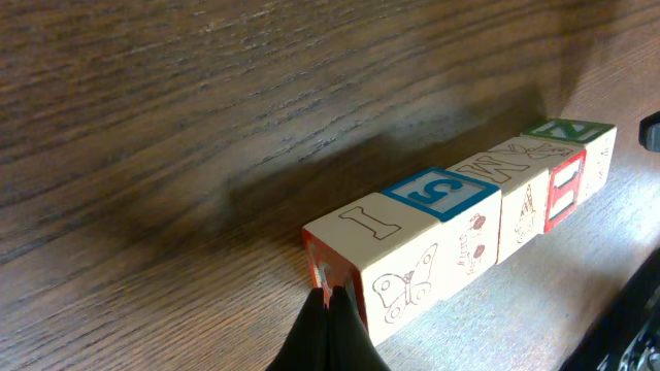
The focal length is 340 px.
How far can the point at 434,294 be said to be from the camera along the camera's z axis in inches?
4.04

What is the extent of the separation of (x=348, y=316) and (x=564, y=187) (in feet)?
0.373

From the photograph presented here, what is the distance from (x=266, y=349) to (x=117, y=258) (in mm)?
58

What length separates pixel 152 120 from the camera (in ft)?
0.245

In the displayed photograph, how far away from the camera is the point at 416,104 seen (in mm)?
119

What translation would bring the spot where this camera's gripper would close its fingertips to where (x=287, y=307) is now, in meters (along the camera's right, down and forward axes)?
(-0.014, 0.007, 0.016)

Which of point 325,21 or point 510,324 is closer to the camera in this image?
point 325,21

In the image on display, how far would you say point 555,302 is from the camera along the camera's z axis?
0.263 m

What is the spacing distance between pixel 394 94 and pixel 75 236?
0.315ft

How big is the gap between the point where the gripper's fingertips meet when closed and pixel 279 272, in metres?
0.020

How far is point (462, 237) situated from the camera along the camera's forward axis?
0.103 metres

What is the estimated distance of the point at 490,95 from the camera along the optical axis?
0.464 feet

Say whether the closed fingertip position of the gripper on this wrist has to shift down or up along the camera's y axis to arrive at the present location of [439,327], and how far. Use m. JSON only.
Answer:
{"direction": "down", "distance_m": 0.039}

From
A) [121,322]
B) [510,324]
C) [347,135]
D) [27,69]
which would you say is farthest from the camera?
[510,324]

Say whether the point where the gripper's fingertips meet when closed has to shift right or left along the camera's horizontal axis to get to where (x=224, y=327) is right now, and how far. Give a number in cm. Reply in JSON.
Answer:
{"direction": "left", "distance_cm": 3.1}

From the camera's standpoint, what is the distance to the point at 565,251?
0.802ft

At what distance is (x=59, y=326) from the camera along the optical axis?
7.6 centimetres

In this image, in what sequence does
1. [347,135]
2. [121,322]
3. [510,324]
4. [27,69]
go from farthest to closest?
[510,324] > [347,135] > [121,322] > [27,69]

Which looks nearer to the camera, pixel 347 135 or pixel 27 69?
pixel 27 69

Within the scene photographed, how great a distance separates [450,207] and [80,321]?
0.334ft

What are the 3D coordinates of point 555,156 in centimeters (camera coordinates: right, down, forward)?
(9.0, -1.2, 13.3)

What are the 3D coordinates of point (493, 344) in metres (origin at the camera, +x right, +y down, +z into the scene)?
(0.106, 0.104, 0.217)

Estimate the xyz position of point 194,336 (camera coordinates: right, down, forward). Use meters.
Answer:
(-0.039, 0.043, 0.095)

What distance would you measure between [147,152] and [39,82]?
2.2 cm

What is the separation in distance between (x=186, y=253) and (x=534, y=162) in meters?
0.128

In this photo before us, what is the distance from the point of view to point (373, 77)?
0.105 m
